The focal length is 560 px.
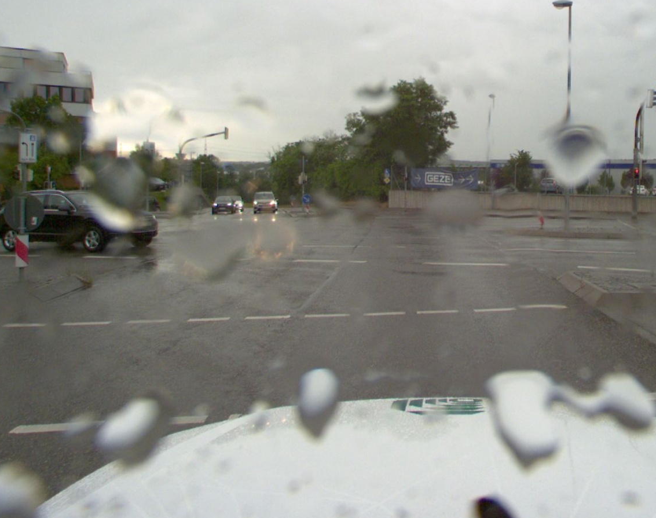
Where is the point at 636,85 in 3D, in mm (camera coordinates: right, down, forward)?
(3589, -1957, 5829)

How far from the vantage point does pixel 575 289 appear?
7712 mm

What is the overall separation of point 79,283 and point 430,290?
5808mm

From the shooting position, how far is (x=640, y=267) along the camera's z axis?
9.99 meters

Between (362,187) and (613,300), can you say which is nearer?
(613,300)

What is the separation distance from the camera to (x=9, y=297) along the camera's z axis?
985 cm

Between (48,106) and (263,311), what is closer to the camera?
(263,311)

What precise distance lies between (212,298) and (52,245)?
3.14 metres

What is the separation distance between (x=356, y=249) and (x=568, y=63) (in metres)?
10.4

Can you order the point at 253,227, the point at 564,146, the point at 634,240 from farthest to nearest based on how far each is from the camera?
the point at 253,227 > the point at 564,146 > the point at 634,240

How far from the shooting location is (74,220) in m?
10.1

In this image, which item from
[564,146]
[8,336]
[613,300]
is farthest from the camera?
[564,146]

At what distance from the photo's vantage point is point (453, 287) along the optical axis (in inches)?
335

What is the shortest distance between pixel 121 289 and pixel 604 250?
1059cm

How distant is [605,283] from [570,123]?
12.6 meters

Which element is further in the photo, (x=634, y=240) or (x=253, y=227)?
(x=253, y=227)

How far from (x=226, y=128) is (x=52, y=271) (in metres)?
35.0

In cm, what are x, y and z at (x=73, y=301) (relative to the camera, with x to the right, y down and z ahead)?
(-397, 60, 1017)

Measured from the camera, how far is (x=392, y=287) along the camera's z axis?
8852 mm

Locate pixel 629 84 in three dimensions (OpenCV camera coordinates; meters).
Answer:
(3.48, -1.96, 5.80)

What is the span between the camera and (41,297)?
9.85m

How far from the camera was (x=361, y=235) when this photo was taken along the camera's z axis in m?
19.8

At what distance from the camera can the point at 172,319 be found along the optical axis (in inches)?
292
